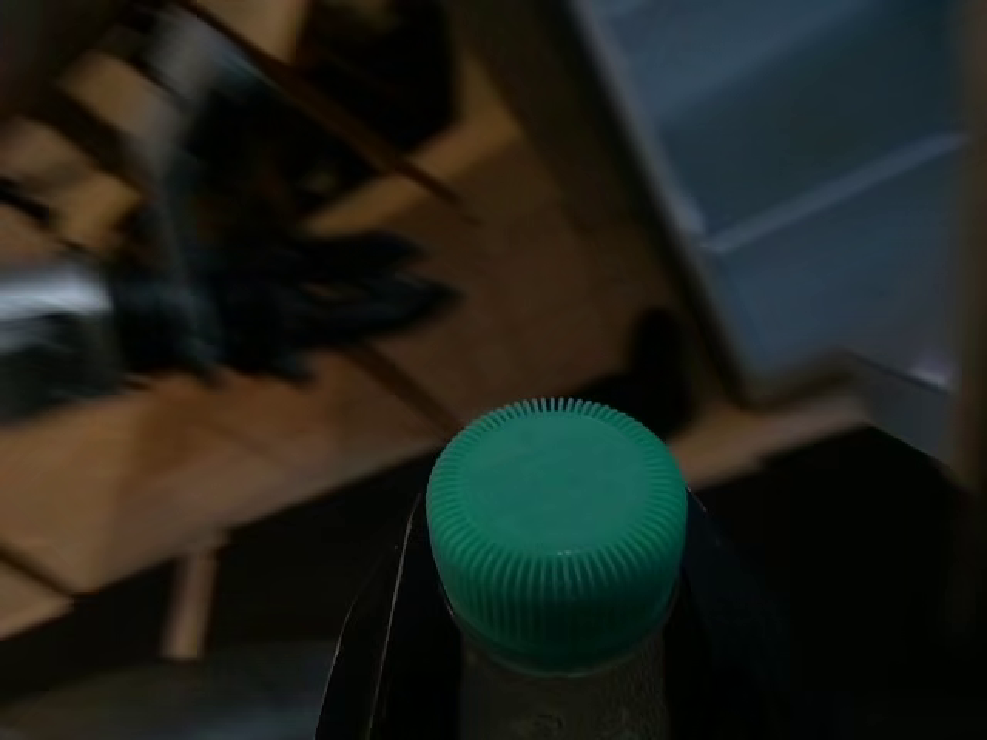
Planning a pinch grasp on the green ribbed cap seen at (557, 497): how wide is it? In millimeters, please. approx. 27 mm
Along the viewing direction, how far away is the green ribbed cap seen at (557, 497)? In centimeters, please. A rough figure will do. approx. 7 cm
